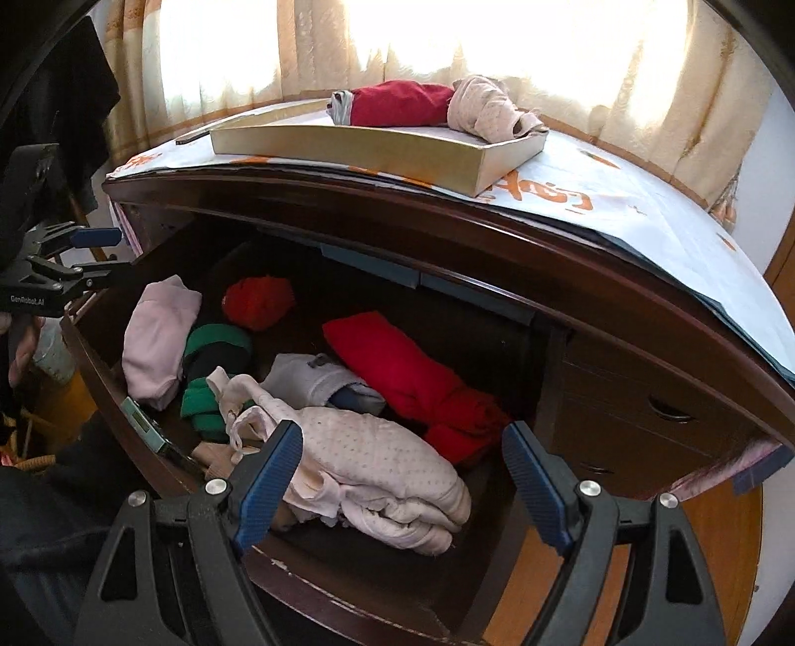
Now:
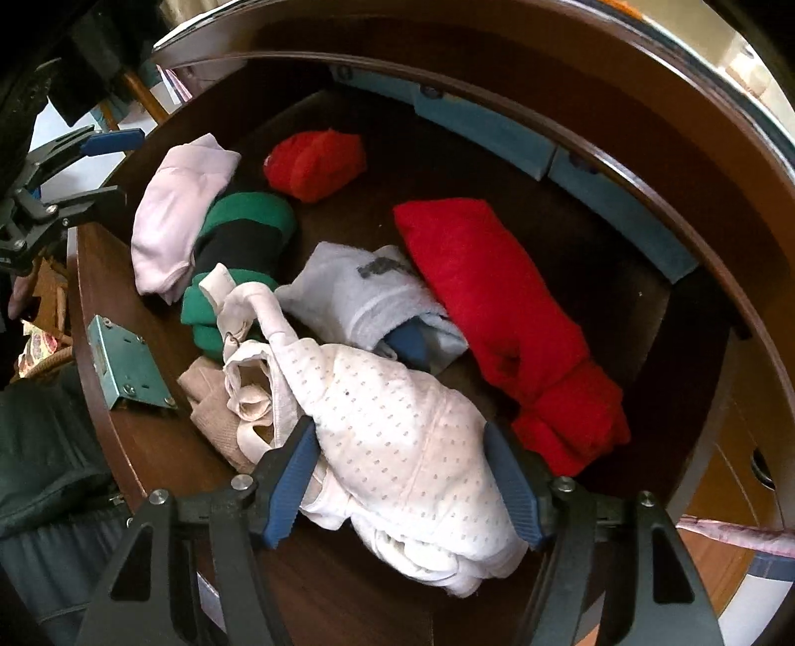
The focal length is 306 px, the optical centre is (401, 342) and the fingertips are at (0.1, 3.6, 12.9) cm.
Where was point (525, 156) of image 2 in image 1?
[402, 276]
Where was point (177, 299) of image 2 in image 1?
[166, 406]
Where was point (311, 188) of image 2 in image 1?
[260, 320]
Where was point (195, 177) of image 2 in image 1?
[172, 310]
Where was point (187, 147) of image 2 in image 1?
[160, 284]
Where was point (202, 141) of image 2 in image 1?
[171, 281]
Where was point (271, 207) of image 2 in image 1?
[237, 334]
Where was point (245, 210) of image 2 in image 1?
[220, 336]
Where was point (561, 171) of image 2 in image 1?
[429, 281]
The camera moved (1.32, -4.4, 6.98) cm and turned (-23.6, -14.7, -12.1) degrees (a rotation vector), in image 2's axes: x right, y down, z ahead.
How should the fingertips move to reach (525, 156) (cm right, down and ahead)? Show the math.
Same point in image 1: (402, 276)
Lens distortion: too large to triangulate
Depth: about 16.5 cm
Right of the camera: about 8.3 cm
Down from the camera: about -12.5 cm
Offset = (right, down, depth) - fingertips = (8.3, -12.5, 16.5) - (0.1, 3.6, 12.9) = (8.2, -16.1, 3.6) cm
Between the fingers? no
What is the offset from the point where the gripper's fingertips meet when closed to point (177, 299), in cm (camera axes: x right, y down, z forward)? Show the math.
Same point in image 1: (166, 406)
Lens distortion: too large to triangulate
Depth: about 16.4 cm
Right of the camera: about -15.1 cm
Down from the camera: about -2.9 cm
Offset = (right, down, depth) - fingertips = (-15.1, -2.9, 16.4) - (0.1, 3.6, 12.9) = (-15.2, -6.5, 3.5) cm
Between the fingers? no
